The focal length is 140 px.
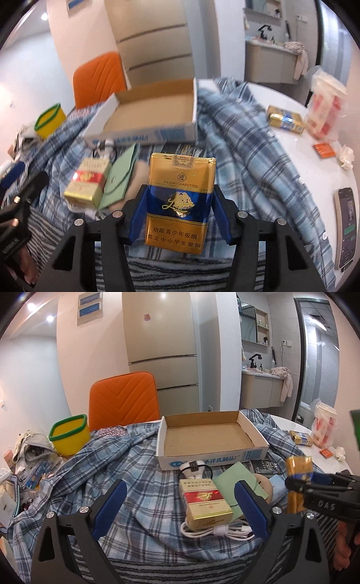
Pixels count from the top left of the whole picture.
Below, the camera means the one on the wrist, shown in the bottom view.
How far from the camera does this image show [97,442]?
0.333m

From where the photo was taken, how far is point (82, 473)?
22.8cm

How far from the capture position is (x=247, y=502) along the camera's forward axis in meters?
0.083

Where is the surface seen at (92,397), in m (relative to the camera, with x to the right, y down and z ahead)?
(-0.406, -0.210, 0.531)

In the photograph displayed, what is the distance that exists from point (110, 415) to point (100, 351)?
1.116 metres

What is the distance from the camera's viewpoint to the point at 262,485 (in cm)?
17.8

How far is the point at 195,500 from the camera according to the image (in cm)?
17.5

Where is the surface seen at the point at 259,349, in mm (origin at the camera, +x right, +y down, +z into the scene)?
(1129, -1299, 1372)

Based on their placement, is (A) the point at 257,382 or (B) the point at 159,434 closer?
(B) the point at 159,434

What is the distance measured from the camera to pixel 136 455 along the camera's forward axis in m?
0.326

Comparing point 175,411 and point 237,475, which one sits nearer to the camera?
point 237,475

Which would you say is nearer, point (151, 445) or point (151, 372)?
point (151, 445)

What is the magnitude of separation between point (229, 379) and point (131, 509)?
129.2 centimetres

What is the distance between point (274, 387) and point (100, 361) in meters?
2.001

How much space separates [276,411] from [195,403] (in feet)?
4.982

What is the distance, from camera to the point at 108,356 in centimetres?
112.0

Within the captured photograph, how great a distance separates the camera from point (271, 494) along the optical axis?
161 mm
